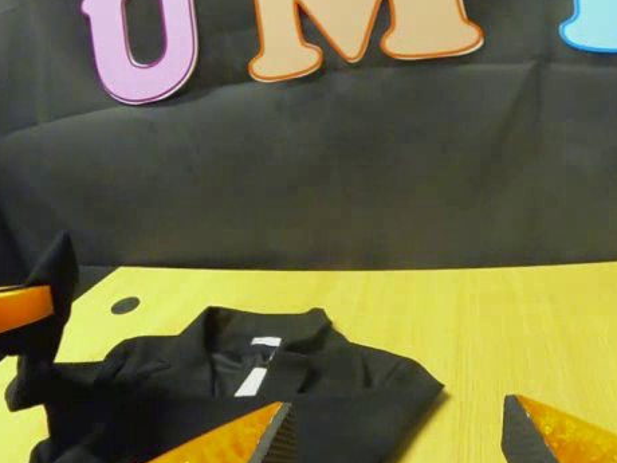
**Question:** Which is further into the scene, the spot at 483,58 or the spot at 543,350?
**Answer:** the spot at 483,58

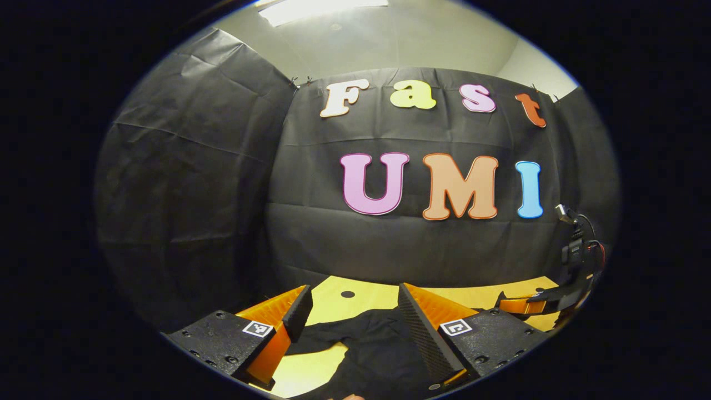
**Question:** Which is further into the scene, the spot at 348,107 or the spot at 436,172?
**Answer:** the spot at 348,107

